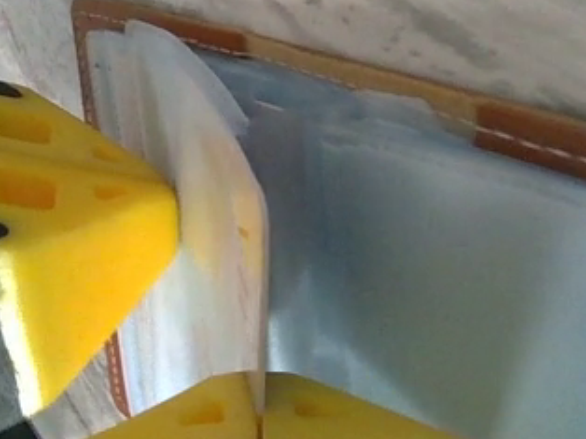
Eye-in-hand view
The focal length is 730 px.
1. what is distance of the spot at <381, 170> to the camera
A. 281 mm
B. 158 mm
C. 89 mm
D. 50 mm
C
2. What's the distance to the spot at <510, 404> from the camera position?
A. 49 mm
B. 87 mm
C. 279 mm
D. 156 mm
B
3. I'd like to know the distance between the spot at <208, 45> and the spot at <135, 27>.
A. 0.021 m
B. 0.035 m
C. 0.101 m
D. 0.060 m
A
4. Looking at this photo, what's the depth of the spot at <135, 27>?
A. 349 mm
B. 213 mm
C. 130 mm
C
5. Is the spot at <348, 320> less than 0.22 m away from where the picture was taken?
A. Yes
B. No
A
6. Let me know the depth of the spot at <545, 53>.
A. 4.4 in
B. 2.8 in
B
